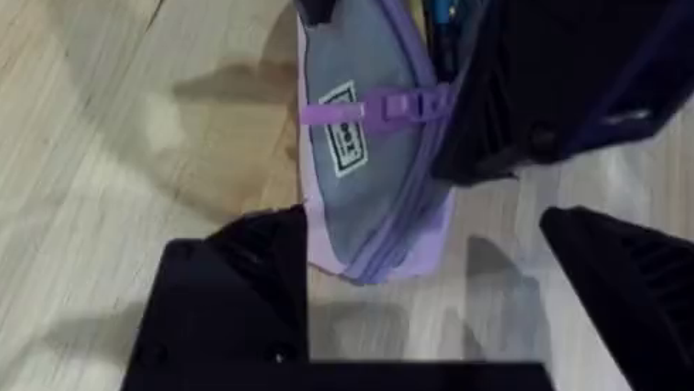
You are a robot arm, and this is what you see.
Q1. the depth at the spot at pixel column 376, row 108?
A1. ~20.1 cm

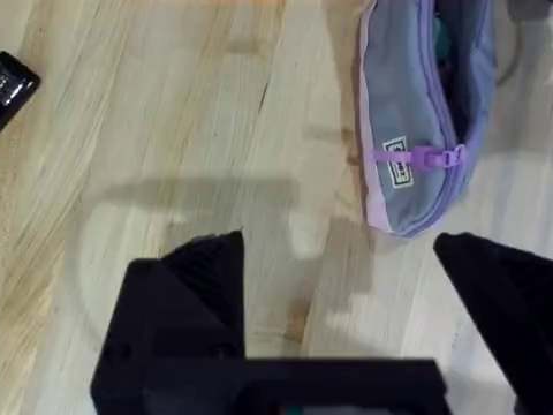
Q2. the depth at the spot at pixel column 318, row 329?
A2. ~38.8 cm

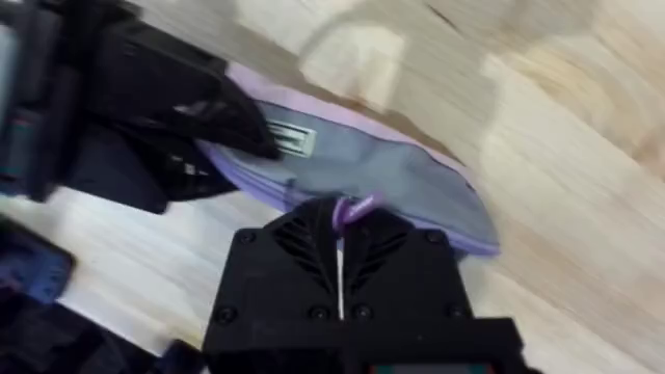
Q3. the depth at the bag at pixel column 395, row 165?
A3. ~24.9 cm

